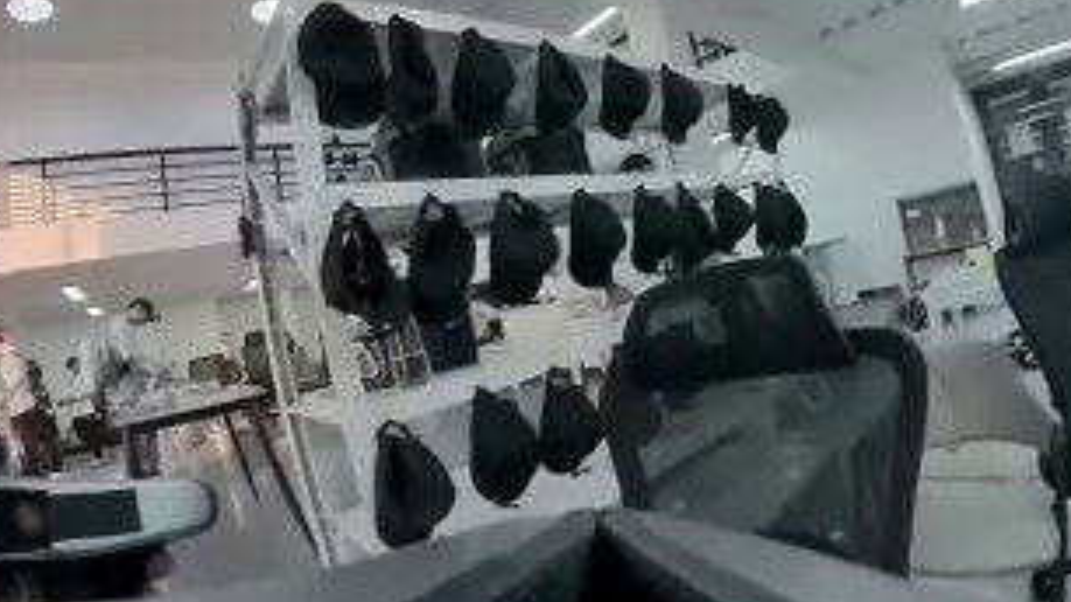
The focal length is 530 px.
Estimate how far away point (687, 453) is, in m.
0.833
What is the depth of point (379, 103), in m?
1.036
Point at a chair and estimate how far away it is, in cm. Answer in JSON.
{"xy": [768, 390], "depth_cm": 78.1}
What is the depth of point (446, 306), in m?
1.070
